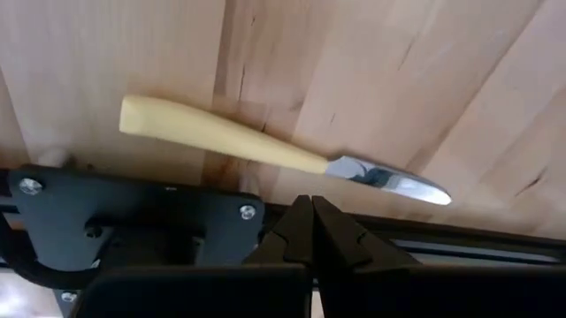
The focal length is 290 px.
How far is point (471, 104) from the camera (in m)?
0.159
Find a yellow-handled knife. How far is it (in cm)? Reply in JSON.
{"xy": [264, 155], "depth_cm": 15.7}
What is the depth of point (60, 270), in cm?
16.8
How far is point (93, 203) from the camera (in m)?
0.147
